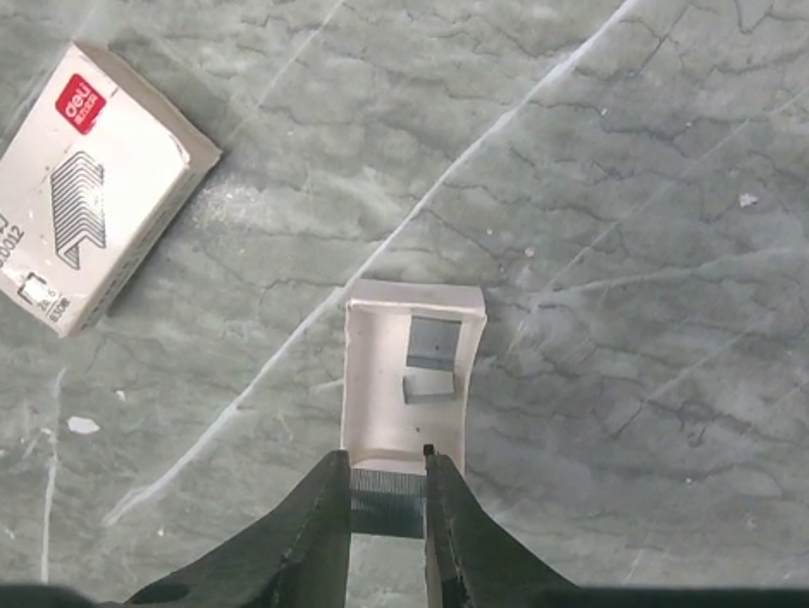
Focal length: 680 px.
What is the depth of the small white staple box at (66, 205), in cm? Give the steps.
Real span ≈ 5.3 cm
Endpoints: (4, 290), (154, 88)
Span in the image = √((154 - 4)² + (290 - 88)²) = 252 px
Distance from the camera = focal length × real span / span in the image = 680 × 5.3 / 252 = 14.3 cm
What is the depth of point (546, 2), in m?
0.13
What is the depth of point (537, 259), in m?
0.15
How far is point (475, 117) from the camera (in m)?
0.14
